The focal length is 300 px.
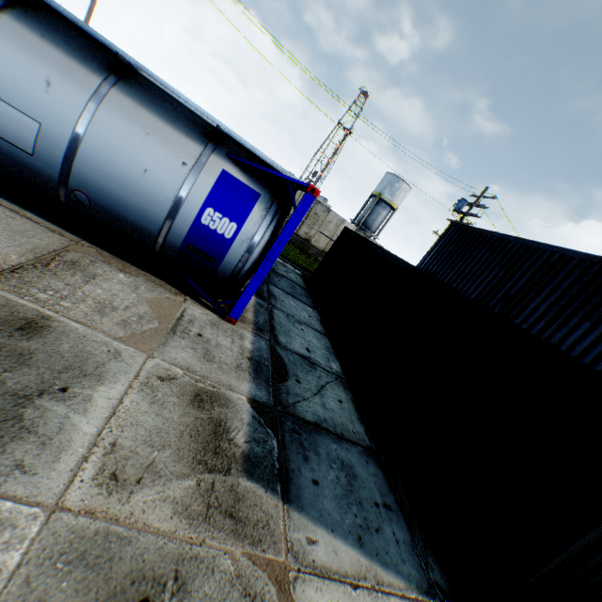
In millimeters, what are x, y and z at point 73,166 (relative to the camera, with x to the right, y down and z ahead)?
(-3538, -2102, 4688)

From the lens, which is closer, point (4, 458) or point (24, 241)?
point (4, 458)

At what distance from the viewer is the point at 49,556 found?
1.90 metres

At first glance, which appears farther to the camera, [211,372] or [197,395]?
[211,372]

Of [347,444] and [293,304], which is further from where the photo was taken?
[293,304]

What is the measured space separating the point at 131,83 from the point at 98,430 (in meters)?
5.05

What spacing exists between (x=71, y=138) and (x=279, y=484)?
567cm

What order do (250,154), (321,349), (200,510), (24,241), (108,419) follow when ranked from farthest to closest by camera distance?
1. (321,349)
2. (250,154)
3. (24,241)
4. (108,419)
5. (200,510)

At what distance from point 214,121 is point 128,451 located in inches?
185

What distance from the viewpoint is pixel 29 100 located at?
430cm

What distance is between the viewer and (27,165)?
15.4ft

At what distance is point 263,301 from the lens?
8.19 m

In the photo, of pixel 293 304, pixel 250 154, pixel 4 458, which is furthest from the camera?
pixel 293 304

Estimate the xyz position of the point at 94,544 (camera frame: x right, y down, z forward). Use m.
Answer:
(-1.42, 1.67, 2.07)

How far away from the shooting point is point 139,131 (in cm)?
468

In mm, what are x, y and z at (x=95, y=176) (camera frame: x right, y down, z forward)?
(-3257, -1975, 4770)

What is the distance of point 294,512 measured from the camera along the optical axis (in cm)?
321

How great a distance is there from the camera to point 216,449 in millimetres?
3307

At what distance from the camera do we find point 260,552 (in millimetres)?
2662

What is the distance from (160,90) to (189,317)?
12.6ft

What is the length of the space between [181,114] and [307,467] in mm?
5758

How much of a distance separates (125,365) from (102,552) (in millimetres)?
1904

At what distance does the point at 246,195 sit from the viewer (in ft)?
17.3
